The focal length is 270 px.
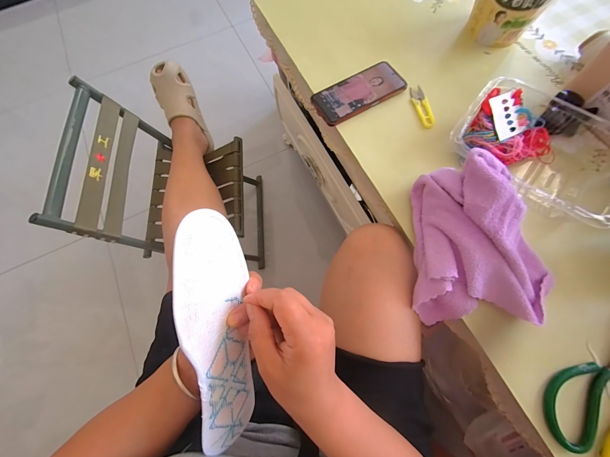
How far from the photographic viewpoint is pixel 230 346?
10.45 inches

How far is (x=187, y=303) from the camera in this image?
0.704ft

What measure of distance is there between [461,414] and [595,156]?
1.914ft

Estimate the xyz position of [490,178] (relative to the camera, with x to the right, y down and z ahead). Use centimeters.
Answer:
(22.5, -6.1, 32.4)

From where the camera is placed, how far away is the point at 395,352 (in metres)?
0.359

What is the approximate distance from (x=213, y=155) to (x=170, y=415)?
2.082 ft

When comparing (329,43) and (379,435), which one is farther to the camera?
(329,43)

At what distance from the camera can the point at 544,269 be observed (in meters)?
0.353

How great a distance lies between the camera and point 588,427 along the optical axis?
302mm

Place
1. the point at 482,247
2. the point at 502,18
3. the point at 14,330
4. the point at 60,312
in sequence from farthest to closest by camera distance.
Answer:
the point at 60,312, the point at 14,330, the point at 502,18, the point at 482,247

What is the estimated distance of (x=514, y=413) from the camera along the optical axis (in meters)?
0.339

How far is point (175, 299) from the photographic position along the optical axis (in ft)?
0.674

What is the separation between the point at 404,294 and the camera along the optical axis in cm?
37.3

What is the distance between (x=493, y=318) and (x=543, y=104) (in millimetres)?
383

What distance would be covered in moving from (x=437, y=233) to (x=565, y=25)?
1.799 feet

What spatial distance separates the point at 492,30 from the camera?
0.490 metres

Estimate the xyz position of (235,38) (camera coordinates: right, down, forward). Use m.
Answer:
(-0.341, -0.929, 1.301)

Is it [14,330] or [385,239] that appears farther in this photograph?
[14,330]

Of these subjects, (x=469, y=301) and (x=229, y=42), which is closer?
(x=469, y=301)

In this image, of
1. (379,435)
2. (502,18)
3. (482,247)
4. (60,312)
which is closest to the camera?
(379,435)

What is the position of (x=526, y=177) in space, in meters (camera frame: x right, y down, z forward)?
(0.346, -0.080, 0.417)

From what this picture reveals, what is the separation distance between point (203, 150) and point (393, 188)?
590mm

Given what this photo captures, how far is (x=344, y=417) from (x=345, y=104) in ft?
1.504
